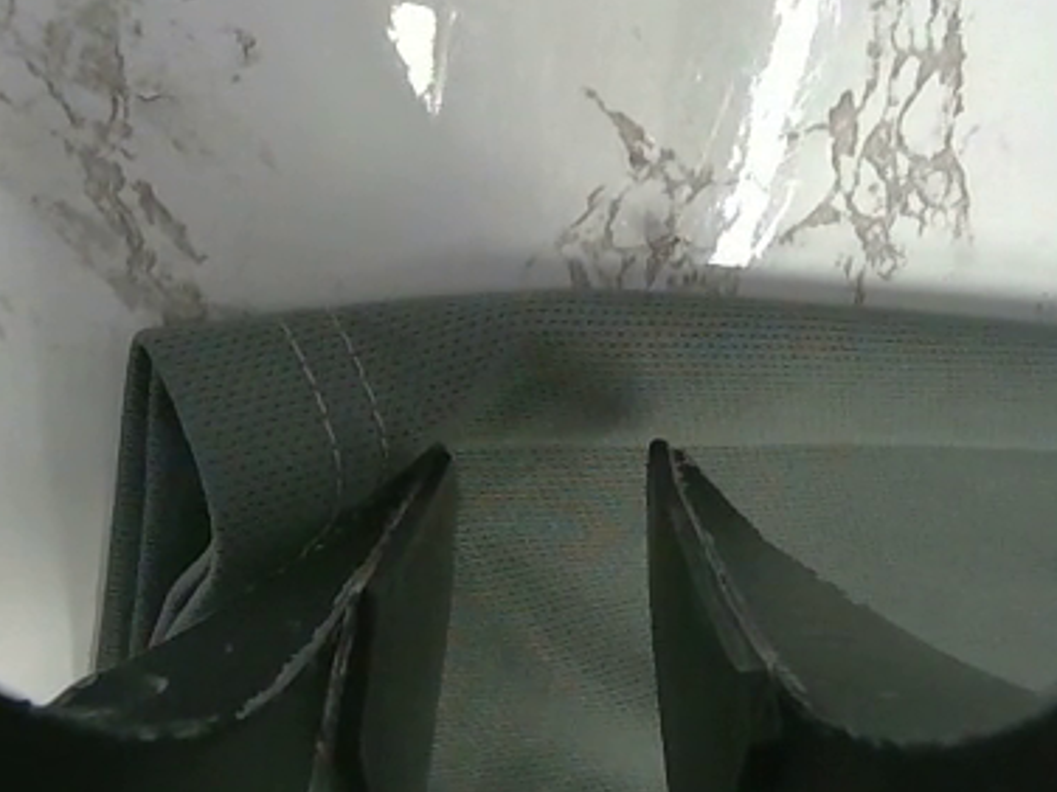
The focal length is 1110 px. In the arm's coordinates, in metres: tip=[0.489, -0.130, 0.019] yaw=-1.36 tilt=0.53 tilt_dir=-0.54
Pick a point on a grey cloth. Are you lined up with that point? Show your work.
Grey cloth: at (1016, 490)
Spot straight below the gripper: (524, 454)
Gap right in the picture ~ 0.098 m
Gap up in the picture ~ -0.035 m
Picture right, in the arm's axes = (cos(yaw), sin(yaw)) = (cos(-1.36), sin(-1.36)) = (0.209, -0.978)
Picture up, in the arm's axes = (-sin(yaw), cos(yaw)) = (0.978, 0.209)
Move = gap right * picture right + gap up * picture up = 0.098 * (0.209, -0.978) + (-0.035) * (0.978, 0.209) = (-0.014, -0.103) m
Goal = tip + move = (0.489, -0.130) + (-0.014, -0.103) = (0.475, -0.233) m
Length of the move = sqrt((-0.014)**2 + (-0.103)**2) = 0.104 m
Lined up (within 0.02 m)? 0.104 >= 0.02, so no
